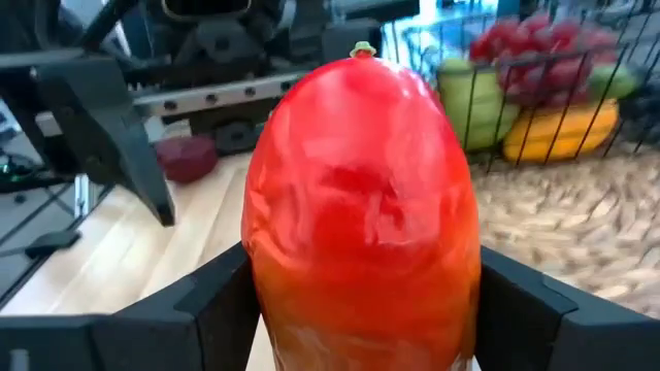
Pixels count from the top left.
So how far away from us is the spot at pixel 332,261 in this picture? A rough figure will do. 0.07 metres
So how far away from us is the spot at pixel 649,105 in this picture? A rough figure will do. 0.32 metres
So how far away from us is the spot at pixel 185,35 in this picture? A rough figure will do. 0.17 metres
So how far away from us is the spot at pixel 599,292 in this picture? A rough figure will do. 0.22 metres
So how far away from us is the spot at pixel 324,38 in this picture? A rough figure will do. 0.17 metres
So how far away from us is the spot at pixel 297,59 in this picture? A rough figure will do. 0.19 metres
